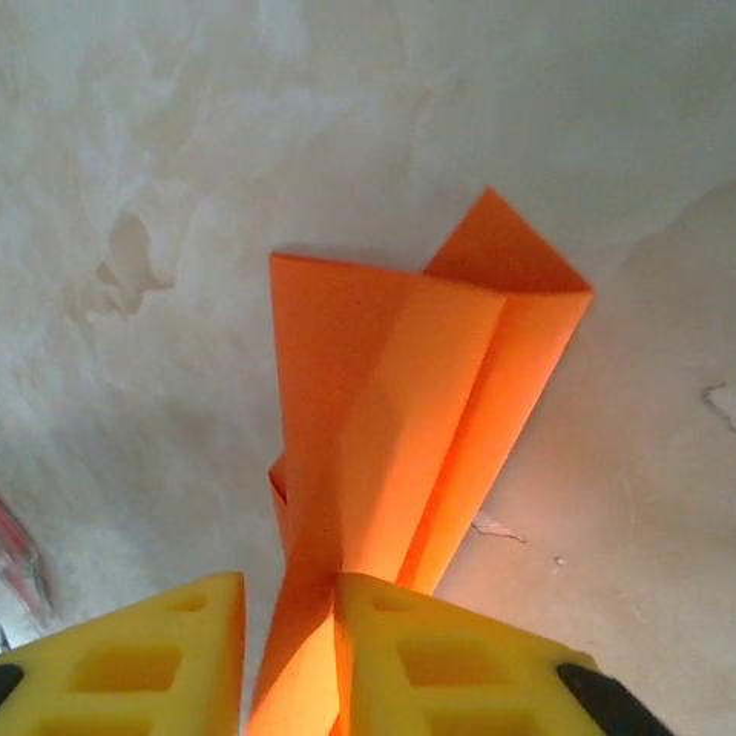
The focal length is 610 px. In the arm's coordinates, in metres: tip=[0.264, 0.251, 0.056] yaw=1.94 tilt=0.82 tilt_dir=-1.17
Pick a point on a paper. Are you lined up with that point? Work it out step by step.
Paper: pixel (410, 399)
Spot straight below the gripper: (325, 576)
Offset right in the picture ~ -0.003 m
Offset up in the picture ~ 0.023 m
Picture right, in the arm's axes = (cos(yaw), sin(yaw)) = (cos(1.94), sin(1.94)) = (-0.361, 0.933)
Picture up, in the arm's axes = (-sin(yaw), cos(yaw)) = (-0.933, -0.361)
Move = offset right * picture right + offset up * picture up = -0.003 * (-0.361, 0.933) + 0.023 * (-0.933, -0.361) = (-0.020, -0.011) m
Target = tip + move = (0.264, 0.251) + (-0.020, -0.011) = (0.244, 0.240) m
Length of the move = sqrt((-0.020)**2 + (-0.011)**2) = 0.023 m
Lined up (within 0.02 m)? 0.023 >= 0.02, so no
